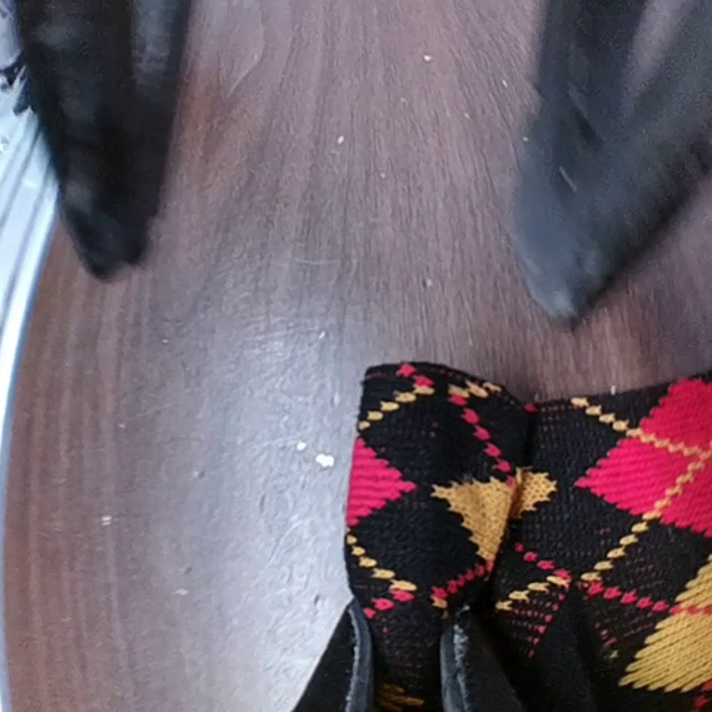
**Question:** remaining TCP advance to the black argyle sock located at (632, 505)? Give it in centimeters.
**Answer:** Around 1.0 cm.

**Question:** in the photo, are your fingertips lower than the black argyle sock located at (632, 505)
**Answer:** Yes.

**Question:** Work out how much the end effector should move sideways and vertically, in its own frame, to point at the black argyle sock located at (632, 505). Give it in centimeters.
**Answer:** 4.6 cm right and 2.1 cm up.

